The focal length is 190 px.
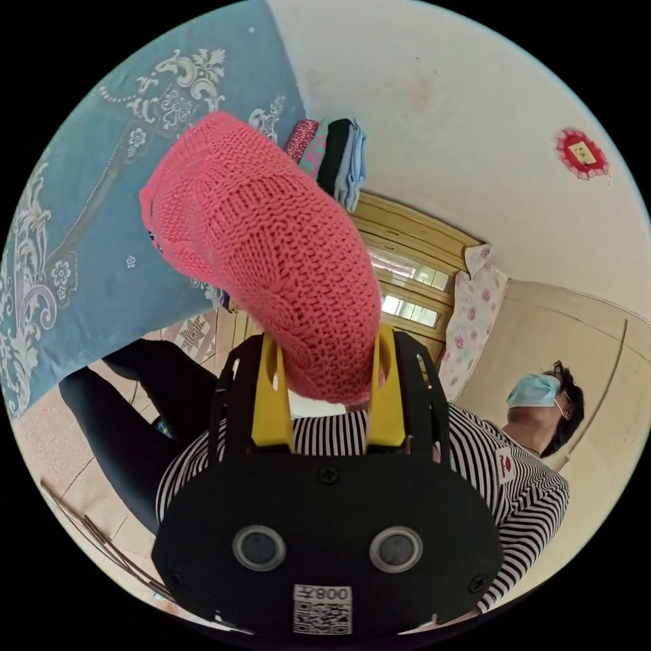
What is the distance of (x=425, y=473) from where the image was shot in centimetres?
4.5

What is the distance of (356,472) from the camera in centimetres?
4.7

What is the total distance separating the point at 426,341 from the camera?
1.350 meters

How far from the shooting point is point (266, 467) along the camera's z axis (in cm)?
4.8

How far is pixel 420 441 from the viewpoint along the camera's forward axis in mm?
59
